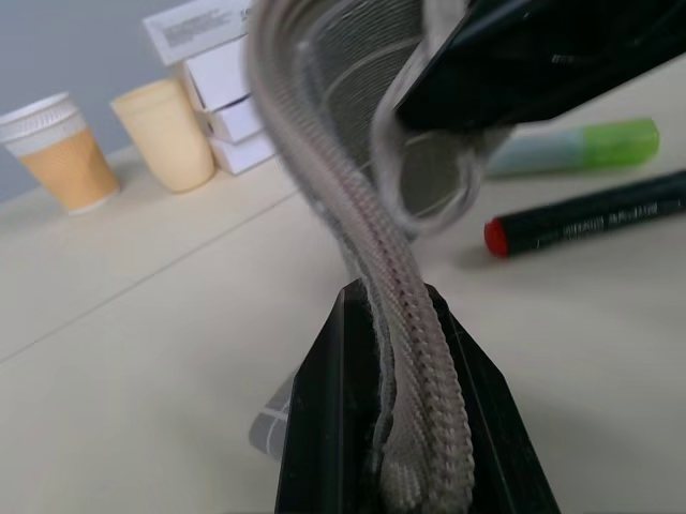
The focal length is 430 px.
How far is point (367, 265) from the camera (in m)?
0.063
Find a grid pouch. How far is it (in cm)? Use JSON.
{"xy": [354, 205], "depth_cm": 6.5}
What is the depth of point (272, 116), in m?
0.074
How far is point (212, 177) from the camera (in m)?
0.382
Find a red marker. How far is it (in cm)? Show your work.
Pixel: (590, 214)
Edge pixels: (582, 196), (592, 234)
Span in pixels = sqrt((592 - 582)^2 + (234 - 196)^2) = 39 px
Actual span: about 1.7 cm
Depth = focal length * actual span / span in pixels = 430 * 1.7 / 39 = 18.7 cm
